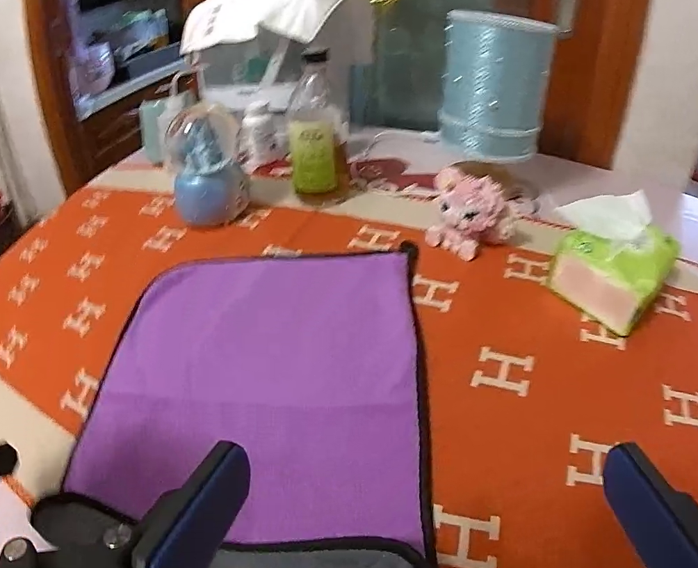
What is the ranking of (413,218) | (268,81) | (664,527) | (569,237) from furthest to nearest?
(268,81)
(413,218)
(569,237)
(664,527)

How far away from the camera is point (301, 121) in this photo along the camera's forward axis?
1.558ft

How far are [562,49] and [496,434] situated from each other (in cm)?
64.3

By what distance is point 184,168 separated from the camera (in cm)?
49.6

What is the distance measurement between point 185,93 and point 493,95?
50.9 centimetres

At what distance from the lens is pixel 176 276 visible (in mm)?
447

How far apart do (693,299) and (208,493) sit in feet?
1.703

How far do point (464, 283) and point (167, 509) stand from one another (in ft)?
1.228

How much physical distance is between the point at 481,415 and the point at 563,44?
634mm

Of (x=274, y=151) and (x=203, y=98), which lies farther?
(x=203, y=98)

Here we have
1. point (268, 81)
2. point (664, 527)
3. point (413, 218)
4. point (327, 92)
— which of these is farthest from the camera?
point (268, 81)

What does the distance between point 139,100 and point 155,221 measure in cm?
134.2

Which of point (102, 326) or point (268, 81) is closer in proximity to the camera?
point (102, 326)

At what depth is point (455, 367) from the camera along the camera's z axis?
337 mm

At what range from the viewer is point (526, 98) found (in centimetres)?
44.1

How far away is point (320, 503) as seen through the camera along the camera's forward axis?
0.253m

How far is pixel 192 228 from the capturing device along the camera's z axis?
533 millimetres

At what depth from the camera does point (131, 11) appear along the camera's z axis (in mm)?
1509

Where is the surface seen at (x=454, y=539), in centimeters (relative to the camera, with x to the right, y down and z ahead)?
(6.1, 16.2, 22.8)

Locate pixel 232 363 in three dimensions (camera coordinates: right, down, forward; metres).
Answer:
(-0.101, 0.065, 0.350)

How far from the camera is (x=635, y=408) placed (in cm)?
28.3

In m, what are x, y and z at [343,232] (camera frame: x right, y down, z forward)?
(-0.008, -0.060, 0.497)

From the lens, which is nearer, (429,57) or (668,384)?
(668,384)
